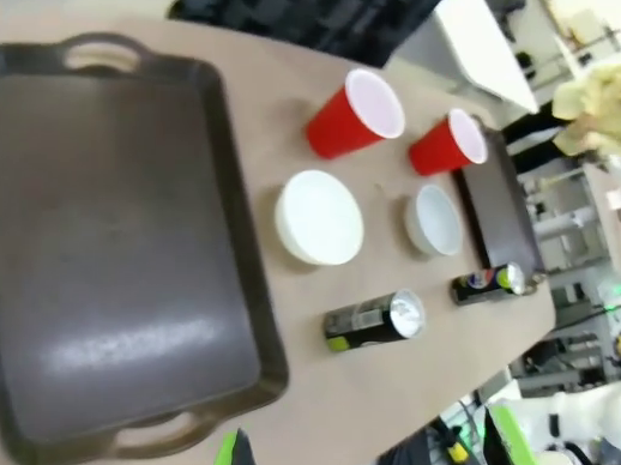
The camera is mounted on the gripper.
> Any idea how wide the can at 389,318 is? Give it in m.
0.047 meters
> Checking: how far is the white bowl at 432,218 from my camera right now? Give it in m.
0.662 meters
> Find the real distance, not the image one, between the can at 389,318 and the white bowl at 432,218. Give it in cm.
27.9 centimeters
